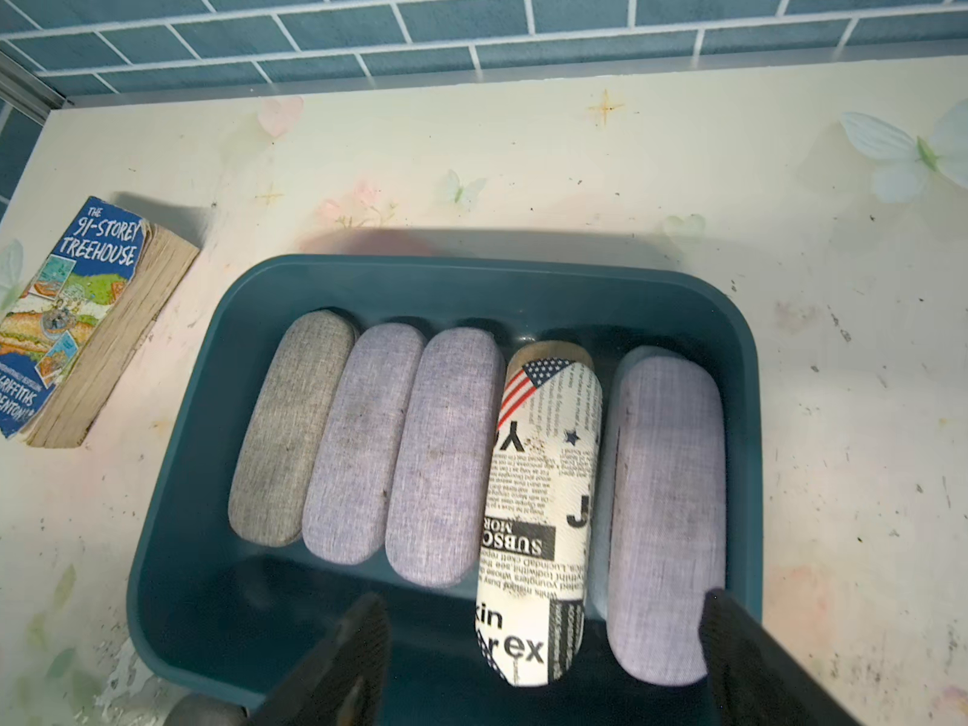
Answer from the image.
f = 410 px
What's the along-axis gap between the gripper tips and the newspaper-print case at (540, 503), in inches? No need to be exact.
Measured along the approach axis, the fingertips are short of the newspaper-print case at (540, 503) by 4 inches.
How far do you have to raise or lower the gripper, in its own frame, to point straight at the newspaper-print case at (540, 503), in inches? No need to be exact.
In the gripper's frame, the vertical correction needed to align with the newspaper-print case at (540, 503) is 3 inches down.
